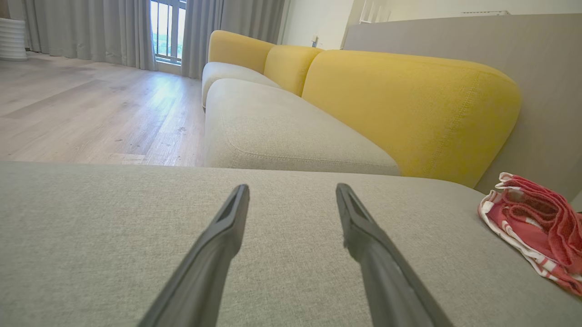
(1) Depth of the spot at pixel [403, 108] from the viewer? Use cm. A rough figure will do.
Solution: 76
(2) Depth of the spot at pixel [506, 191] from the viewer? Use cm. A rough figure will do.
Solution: 32
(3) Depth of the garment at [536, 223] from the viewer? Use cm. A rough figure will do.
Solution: 29
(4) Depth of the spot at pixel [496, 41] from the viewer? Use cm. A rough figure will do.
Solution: 76
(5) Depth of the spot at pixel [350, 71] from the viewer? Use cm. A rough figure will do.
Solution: 107
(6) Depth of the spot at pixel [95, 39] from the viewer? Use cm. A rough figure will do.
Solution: 257
